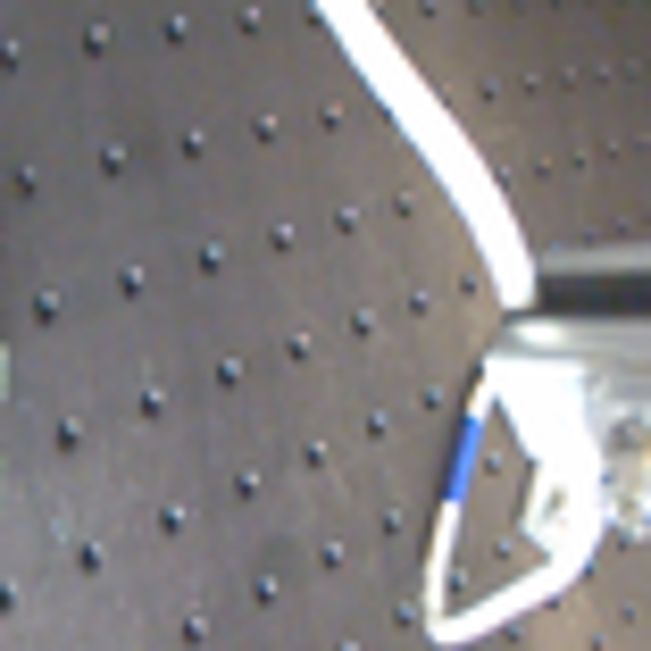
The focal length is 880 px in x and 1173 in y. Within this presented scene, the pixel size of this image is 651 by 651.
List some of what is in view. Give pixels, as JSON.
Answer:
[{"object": "cable", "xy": [363, 29]}, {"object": "blue band", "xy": [463, 463]}]

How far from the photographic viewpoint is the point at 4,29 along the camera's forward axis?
20.9cm

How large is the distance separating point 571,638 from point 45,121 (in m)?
0.247

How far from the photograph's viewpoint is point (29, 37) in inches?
8.40

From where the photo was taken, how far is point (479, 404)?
298 millimetres

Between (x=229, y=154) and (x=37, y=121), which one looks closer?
(x=37, y=121)

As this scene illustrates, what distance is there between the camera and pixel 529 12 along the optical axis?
1.075 ft

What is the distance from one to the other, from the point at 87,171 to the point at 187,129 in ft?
0.104

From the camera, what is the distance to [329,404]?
0.875ft

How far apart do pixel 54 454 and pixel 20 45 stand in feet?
0.259

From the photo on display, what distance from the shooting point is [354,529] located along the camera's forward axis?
27.1 cm

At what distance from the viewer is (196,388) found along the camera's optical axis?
0.240m

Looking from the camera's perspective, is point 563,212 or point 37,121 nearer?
point 37,121

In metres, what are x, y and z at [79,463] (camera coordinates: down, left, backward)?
(0.027, 0.064, -0.219)

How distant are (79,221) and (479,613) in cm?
16.8

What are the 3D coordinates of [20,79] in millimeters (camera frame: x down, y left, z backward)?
(-47, 78, -212)

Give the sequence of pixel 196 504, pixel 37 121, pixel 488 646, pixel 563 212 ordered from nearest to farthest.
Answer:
pixel 37 121
pixel 196 504
pixel 488 646
pixel 563 212

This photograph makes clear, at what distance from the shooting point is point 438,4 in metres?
0.298
